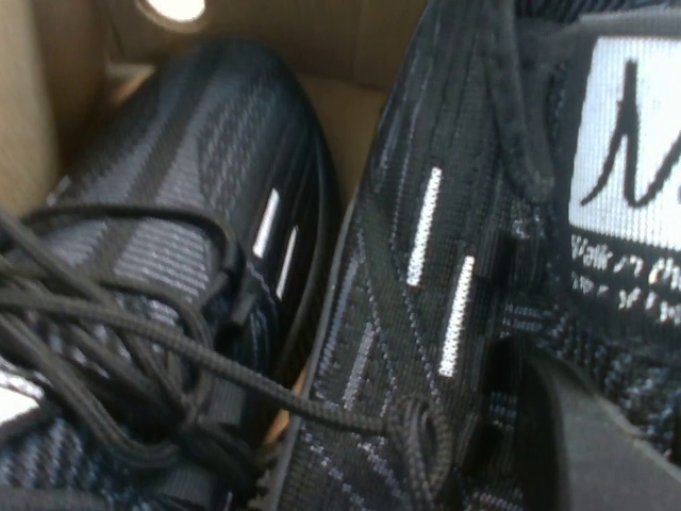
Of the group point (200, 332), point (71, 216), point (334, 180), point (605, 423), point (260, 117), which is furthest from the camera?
point (334, 180)

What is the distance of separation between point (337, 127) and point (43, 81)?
10.9 centimetres

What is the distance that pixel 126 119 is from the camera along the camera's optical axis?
20.8cm

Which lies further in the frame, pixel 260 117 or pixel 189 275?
pixel 260 117

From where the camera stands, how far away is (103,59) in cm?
26.2

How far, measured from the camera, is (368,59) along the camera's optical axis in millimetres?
251

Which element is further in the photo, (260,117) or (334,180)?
(334,180)

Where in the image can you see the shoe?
(458,277)

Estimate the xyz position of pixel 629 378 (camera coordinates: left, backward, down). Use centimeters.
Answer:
(-4.3, -9.5, 1.6)

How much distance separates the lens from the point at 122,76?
0.884ft

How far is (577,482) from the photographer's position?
4.5 centimetres

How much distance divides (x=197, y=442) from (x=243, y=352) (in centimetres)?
3.2

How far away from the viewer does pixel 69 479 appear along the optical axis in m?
0.113

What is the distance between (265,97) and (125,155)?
0.048 metres

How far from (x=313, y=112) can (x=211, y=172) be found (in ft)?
0.188

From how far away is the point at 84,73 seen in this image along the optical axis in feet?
0.818

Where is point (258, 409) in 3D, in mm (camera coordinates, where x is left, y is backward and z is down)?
(18, -147, 32)

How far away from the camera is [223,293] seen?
0.156 meters
